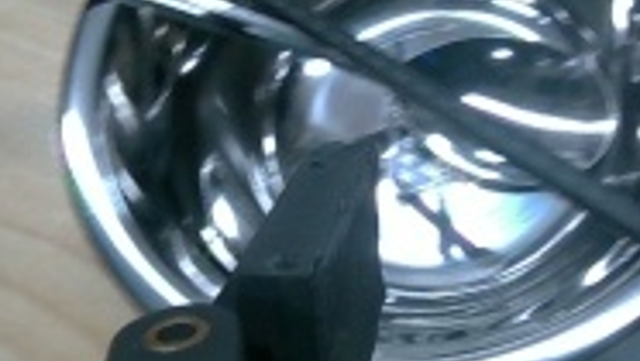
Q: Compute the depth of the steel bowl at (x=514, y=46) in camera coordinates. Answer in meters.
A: 0.170
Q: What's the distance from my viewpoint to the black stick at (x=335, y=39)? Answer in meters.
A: 0.166
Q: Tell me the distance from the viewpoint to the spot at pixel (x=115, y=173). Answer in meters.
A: 0.149
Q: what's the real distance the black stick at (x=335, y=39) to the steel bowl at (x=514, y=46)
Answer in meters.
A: 0.042
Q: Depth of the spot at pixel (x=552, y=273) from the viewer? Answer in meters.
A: 0.148
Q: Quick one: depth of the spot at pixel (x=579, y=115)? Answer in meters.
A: 0.158
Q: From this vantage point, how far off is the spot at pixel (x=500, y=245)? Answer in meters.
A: 0.165
